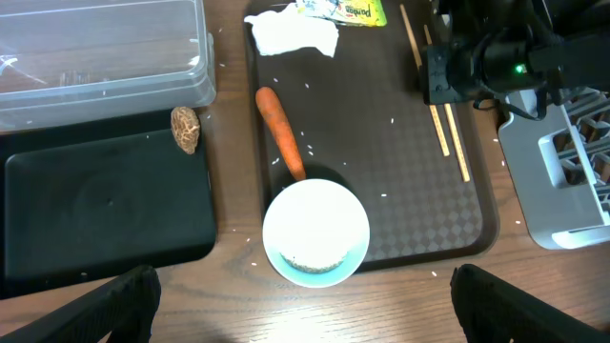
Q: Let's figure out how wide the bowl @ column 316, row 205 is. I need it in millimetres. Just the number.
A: 119
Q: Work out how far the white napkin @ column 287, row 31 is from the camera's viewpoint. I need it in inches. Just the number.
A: 17.1
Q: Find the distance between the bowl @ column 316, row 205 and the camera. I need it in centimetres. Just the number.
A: 37.6
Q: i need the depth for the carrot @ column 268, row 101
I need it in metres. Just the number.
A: 0.399
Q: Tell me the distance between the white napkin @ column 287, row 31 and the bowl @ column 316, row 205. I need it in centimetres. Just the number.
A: 24.8
